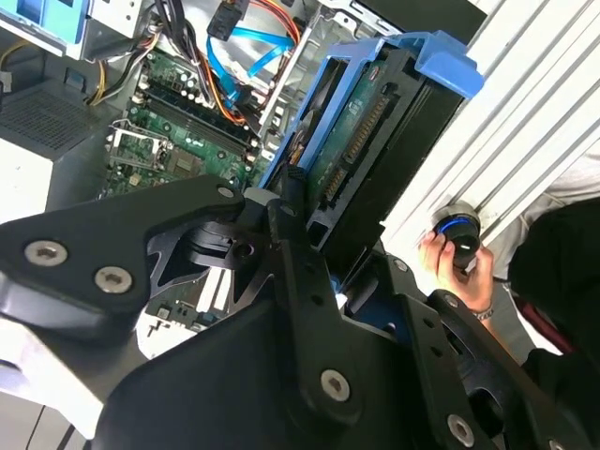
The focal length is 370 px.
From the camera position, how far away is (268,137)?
395 mm

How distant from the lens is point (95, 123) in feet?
1.386

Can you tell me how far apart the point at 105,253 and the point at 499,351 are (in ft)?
0.341

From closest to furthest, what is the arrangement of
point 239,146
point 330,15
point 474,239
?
1. point 330,15
2. point 239,146
3. point 474,239

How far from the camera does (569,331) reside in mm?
769

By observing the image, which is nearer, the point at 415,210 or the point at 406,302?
the point at 406,302

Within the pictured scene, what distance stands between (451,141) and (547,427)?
44.7 cm

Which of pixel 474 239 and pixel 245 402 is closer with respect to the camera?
pixel 245 402

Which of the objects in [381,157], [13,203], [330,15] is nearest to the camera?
[381,157]

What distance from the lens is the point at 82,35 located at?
277 millimetres

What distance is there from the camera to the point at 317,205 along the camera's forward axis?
126 millimetres

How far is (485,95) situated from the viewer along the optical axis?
44.4 centimetres

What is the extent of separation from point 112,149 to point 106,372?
1.525ft

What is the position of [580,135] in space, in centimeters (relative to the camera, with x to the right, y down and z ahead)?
(35.7, -11.1, 46.4)

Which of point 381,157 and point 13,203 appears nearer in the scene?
point 381,157

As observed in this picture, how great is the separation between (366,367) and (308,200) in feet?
0.233

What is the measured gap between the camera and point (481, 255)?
529 millimetres

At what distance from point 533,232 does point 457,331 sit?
2.592 ft

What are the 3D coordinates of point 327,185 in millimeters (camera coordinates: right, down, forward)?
(10, -13, 126)

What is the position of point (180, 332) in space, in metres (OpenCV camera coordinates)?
(-0.139, 0.128, 0.436)

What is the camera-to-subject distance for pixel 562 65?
42.1 cm

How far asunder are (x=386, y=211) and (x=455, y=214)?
43.7cm

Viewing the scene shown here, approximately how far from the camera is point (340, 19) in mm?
266
